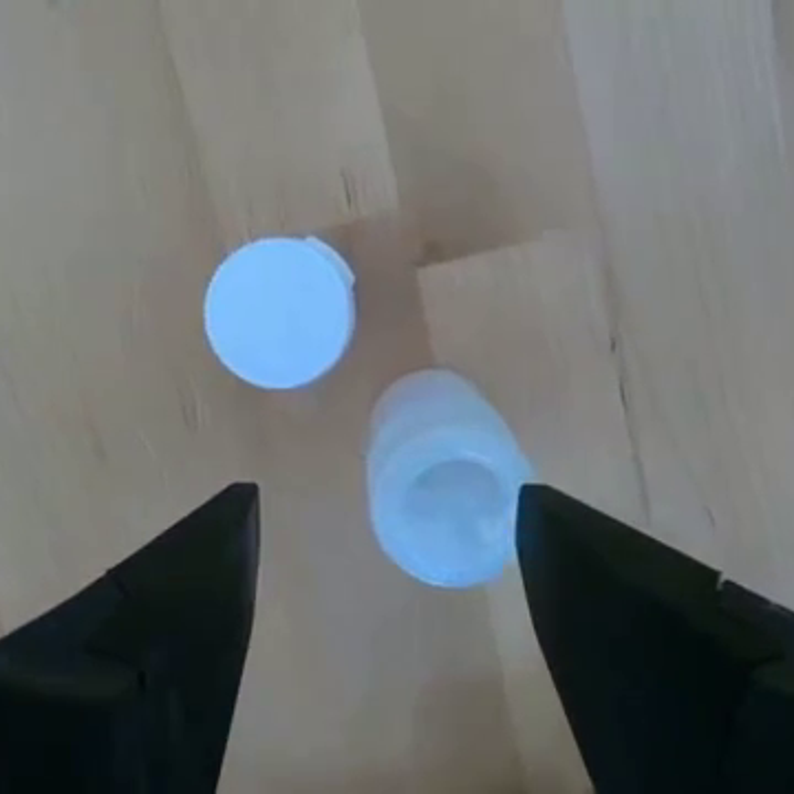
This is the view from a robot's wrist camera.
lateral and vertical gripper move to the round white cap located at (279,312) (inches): 1 left / 1 up
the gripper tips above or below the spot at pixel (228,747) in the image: above
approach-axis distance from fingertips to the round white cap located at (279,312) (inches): 1
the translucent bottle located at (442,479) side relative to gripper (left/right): right
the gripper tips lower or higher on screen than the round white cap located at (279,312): lower
